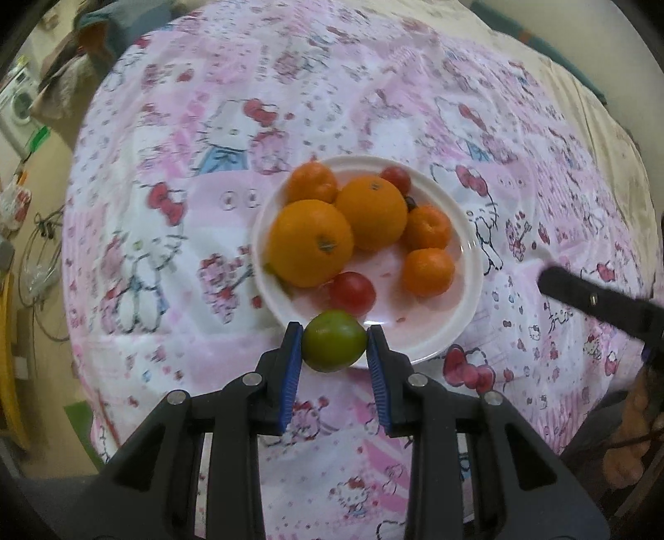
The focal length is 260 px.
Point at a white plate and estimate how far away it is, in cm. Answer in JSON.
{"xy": [469, 266], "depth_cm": 20.9}
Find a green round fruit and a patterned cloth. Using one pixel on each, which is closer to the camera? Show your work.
Green round fruit: pixel (334, 342), depth ~ 11.1 cm
Patterned cloth: pixel (208, 125), depth ~ 23.6 cm
Depths: 11.1 < 23.6
Closer to the camera: green round fruit
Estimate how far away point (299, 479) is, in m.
0.140
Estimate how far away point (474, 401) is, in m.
0.065
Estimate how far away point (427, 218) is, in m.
0.208
